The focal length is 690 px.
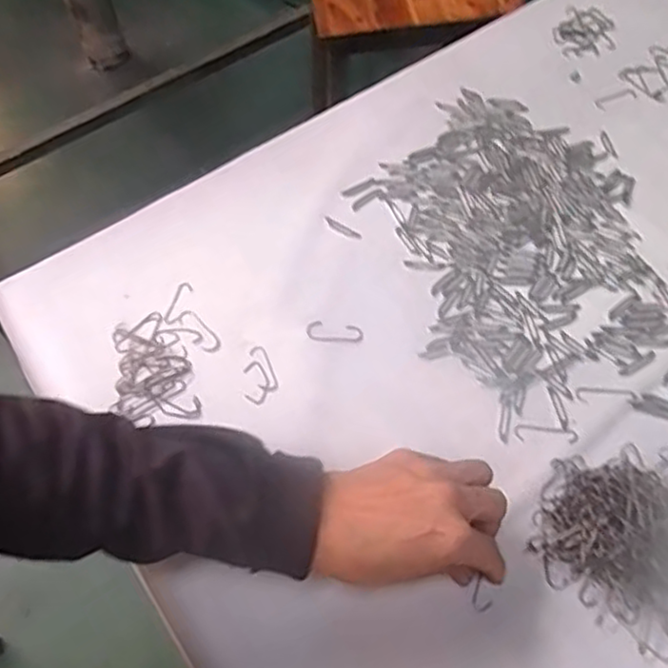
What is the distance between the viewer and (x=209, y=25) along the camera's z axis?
6.592 feet

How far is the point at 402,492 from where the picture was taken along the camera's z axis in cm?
37.0

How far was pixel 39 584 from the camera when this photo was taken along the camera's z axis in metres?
1.242

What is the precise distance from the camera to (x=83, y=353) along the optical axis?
51.5cm

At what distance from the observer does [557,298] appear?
1.755 feet

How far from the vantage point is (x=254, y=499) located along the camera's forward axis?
352 mm

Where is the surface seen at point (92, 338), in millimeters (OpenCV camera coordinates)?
(-183, 3, 524)

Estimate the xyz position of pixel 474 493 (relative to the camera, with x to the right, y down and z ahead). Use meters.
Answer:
(0.079, 0.090, 0.390)

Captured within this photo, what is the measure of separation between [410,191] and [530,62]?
0.204 m

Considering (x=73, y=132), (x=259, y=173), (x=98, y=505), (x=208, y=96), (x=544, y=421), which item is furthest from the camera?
(x=208, y=96)

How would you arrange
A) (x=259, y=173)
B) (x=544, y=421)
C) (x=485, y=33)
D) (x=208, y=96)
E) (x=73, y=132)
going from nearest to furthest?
(x=544, y=421)
(x=259, y=173)
(x=485, y=33)
(x=73, y=132)
(x=208, y=96)

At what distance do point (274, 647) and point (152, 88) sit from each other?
1257 millimetres

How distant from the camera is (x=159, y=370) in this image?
0.510 metres

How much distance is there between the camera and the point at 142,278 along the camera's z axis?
0.553 metres

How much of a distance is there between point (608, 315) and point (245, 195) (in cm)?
31.0

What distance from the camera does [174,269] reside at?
55.7 centimetres

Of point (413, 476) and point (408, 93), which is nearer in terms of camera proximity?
point (413, 476)

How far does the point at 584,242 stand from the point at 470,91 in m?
0.197

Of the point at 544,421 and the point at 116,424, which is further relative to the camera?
the point at 544,421

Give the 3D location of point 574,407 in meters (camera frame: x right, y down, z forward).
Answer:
(0.169, 0.052, 0.487)

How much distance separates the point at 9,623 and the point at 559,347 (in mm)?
1121

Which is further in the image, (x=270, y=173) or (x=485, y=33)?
(x=485, y=33)

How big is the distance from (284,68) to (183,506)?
4.430 feet
